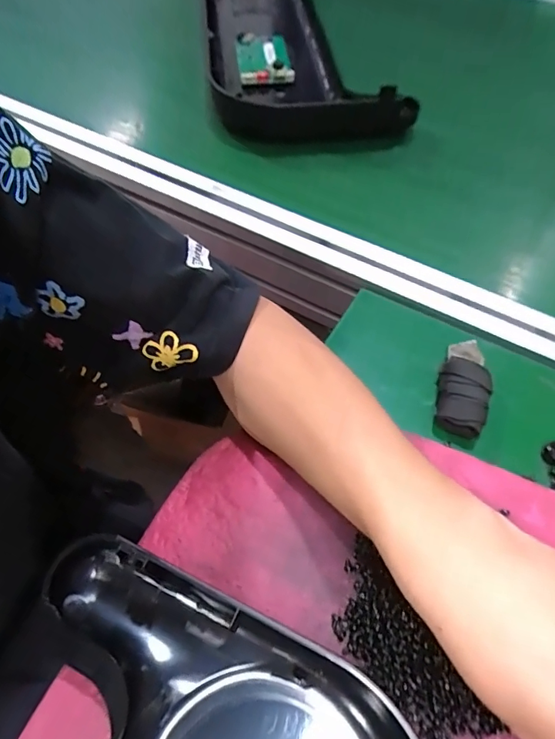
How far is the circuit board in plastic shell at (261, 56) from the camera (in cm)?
59.7
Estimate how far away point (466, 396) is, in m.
0.306
